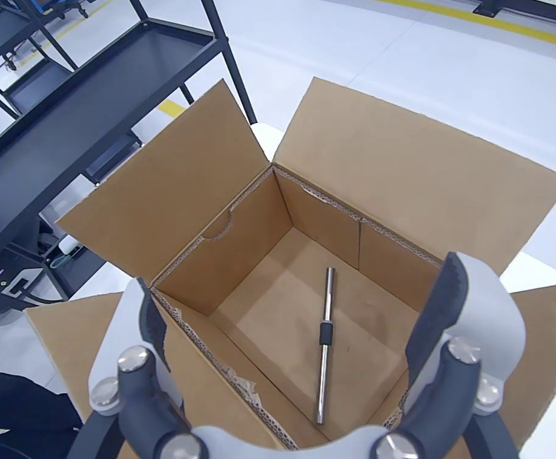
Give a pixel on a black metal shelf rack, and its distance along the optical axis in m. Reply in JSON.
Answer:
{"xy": [76, 88], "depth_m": 0.835}

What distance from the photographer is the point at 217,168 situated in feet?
1.20

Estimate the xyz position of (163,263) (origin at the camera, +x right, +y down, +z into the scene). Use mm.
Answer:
(-142, 48, 370)

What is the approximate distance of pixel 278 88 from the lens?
181.1 centimetres

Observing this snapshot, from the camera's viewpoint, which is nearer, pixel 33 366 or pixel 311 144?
pixel 311 144

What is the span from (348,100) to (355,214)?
13.6 centimetres

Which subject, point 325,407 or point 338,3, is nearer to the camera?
point 325,407

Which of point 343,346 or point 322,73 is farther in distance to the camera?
point 322,73

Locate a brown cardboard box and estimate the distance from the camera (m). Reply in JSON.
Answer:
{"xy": [409, 168], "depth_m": 0.300}

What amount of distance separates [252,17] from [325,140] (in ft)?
8.13

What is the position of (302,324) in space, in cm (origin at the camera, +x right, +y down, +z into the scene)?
(3.4, 15.2, 43.8)

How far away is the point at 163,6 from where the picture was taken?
2790 mm

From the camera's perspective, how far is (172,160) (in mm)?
333

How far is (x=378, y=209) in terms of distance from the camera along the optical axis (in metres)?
0.31

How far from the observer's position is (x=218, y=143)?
356 millimetres

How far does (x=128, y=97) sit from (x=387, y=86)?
54.19 inches

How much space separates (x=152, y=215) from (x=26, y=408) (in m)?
0.84

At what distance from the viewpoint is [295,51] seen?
196.3cm

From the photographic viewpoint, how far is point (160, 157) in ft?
1.07
